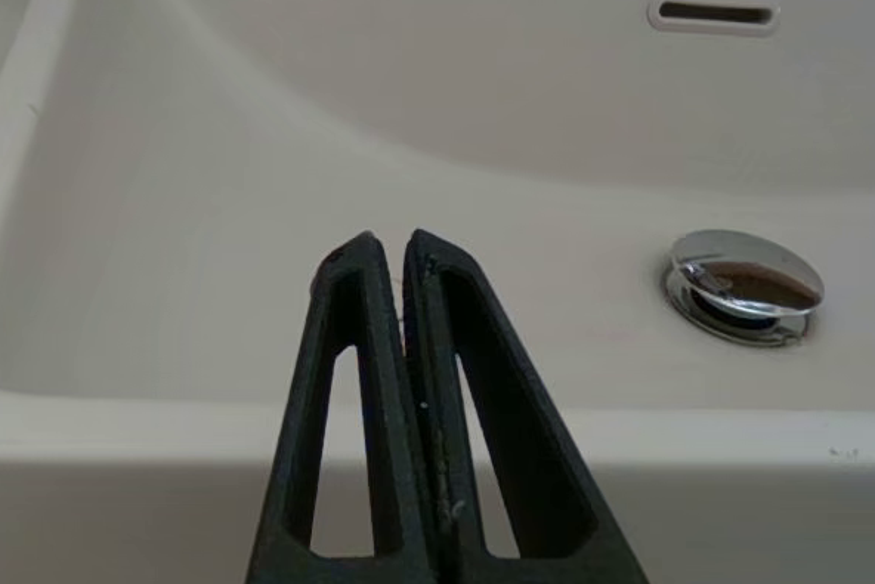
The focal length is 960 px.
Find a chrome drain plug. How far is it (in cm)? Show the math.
Pixel: (744, 284)
Opposite edges: (667, 256), (813, 318)
Span in pixels = sqrt((813 - 667)^2 + (318 - 256)^2) = 159 px
Actual span: about 6.8 cm
Distance from the camera = focal length * actual span / span in pixels = 960 * 6.8 / 159 = 41.1 cm
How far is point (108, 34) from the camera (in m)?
0.359
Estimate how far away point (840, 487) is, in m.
0.179
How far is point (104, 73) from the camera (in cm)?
34.3
